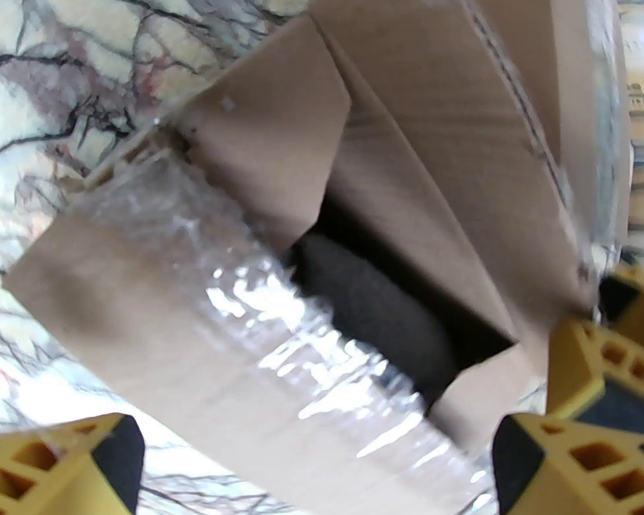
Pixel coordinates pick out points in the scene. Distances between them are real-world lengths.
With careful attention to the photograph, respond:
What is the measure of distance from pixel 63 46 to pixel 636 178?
931 millimetres

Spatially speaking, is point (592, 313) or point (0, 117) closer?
point (592, 313)

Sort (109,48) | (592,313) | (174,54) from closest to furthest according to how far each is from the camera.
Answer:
1. (592,313)
2. (109,48)
3. (174,54)

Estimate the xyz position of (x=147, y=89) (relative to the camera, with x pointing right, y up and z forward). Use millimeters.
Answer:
(-115, 108, 256)

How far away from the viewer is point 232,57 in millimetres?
281

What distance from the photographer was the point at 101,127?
24.6 cm

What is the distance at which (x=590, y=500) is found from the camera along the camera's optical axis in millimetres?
54

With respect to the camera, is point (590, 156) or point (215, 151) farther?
point (590, 156)

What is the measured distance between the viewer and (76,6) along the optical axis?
21.8 centimetres

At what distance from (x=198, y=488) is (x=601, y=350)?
0.317m

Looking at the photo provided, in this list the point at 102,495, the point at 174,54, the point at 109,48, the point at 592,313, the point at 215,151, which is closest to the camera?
the point at 102,495

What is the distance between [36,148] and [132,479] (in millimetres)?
228

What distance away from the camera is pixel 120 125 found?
252 mm

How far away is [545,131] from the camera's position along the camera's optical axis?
22.6 centimetres

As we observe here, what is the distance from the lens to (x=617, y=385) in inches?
4.31

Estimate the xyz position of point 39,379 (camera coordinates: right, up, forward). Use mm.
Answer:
(-192, -87, 245)

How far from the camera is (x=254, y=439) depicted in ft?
0.462

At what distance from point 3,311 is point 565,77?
0.385 metres

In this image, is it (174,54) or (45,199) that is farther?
(174,54)

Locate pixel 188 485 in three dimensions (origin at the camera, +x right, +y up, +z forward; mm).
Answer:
(-108, -188, 311)

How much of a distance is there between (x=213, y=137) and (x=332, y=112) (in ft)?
0.131

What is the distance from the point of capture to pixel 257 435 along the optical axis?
0.460 ft

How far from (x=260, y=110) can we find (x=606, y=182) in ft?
0.785
